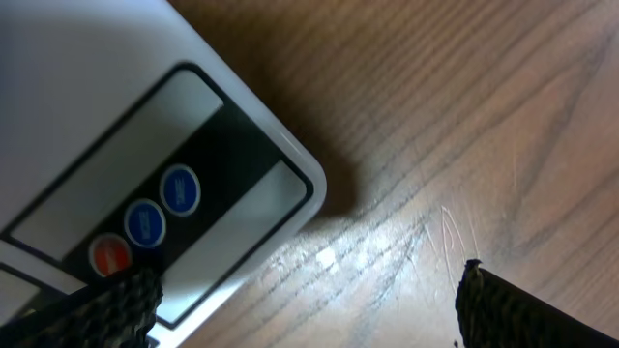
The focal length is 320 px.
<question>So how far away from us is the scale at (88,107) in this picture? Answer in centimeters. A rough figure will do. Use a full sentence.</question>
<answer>The camera sees the scale at (88,107) at a depth of 8 cm.</answer>
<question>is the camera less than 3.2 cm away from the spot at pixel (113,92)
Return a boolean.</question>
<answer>False</answer>
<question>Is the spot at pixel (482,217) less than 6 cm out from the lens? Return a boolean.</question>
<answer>False</answer>
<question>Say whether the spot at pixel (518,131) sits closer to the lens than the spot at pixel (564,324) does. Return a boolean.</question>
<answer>False</answer>
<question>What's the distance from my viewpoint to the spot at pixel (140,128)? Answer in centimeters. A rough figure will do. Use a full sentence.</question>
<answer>In this image, the depth of the spot at pixel (140,128) is roughly 8 cm.</answer>
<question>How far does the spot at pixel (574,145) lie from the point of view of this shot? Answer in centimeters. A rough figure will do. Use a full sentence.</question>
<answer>In camera coordinates, the spot at pixel (574,145) has a depth of 14 cm.</answer>
